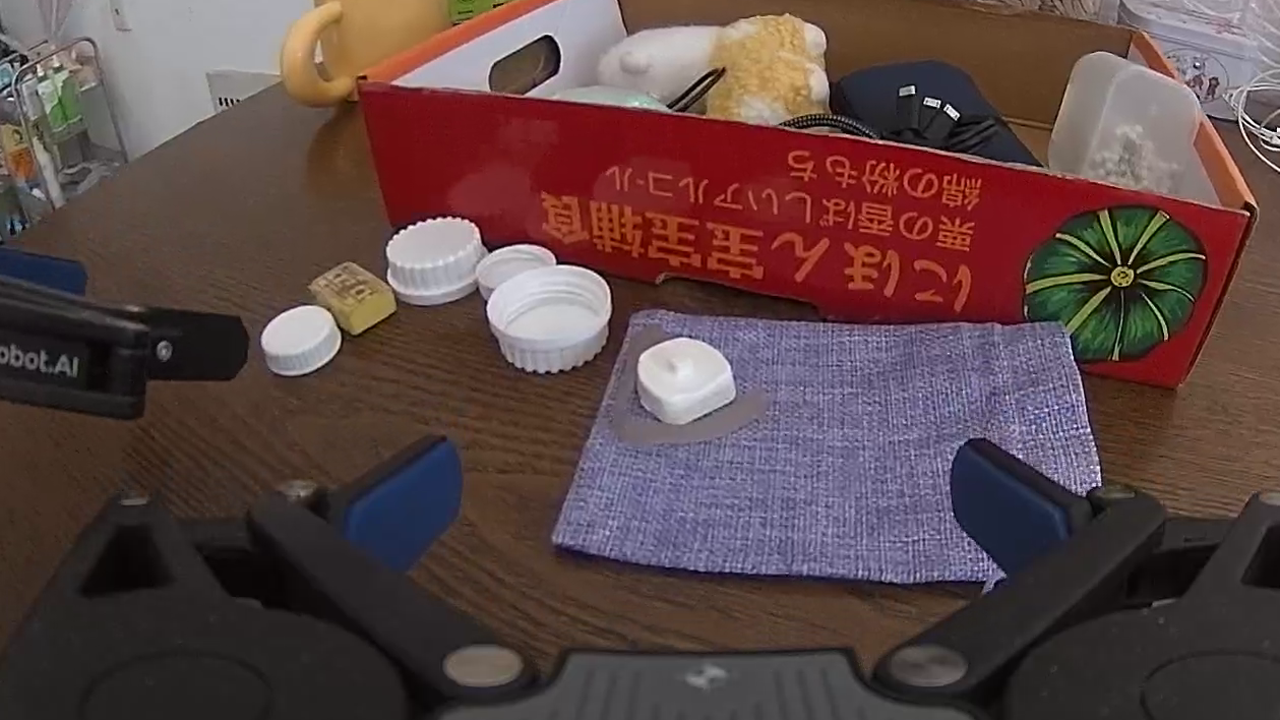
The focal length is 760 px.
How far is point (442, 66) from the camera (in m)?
0.322
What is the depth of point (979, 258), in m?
0.223
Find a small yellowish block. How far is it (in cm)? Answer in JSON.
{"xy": [353, 295], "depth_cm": 25.5}
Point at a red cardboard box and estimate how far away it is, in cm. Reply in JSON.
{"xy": [810, 244], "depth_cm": 24.3}
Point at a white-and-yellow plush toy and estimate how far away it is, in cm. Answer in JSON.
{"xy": [729, 56], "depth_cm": 35.3}
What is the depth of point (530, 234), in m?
0.286
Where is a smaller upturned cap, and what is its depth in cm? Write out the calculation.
Position in the image: (515, 266)
Opposite edges: (476, 283), (543, 248)
Apparent size = sqrt((543 - 476)**2 + (283 - 248)**2) = 76 px
True size ~ 2.9 cm
Depth = focal length * true size / apparent size = 760 * 2.9 / 76 = 29.0 cm
